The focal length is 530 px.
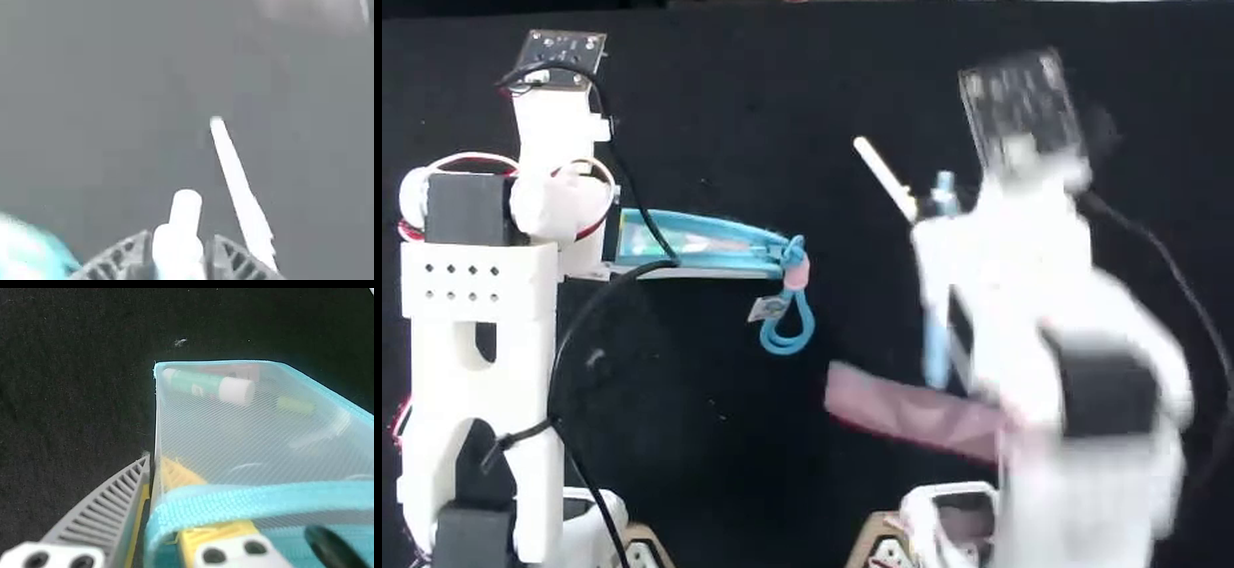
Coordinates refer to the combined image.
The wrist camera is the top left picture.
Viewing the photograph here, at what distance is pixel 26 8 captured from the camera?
0.457 m

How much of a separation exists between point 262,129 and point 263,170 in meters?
0.035

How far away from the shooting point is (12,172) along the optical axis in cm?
38.2

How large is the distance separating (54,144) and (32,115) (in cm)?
3.1

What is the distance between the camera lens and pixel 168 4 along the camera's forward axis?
1.524 feet

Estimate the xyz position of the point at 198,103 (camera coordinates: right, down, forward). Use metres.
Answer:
(0.009, -0.028, 0.415)

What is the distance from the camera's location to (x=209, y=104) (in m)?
0.415

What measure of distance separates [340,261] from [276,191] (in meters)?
0.066

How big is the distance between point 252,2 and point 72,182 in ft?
0.730

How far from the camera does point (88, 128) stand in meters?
0.402

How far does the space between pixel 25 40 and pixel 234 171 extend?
203mm

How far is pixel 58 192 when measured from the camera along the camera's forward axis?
37.6 centimetres

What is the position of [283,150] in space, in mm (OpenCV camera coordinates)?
(72, 8, 396)

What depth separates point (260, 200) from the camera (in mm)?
375

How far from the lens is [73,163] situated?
388 mm

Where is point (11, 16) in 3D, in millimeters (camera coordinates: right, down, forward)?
(-145, -102, 452)

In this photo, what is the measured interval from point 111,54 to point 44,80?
5.7 centimetres

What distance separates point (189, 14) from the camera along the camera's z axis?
1.509 ft
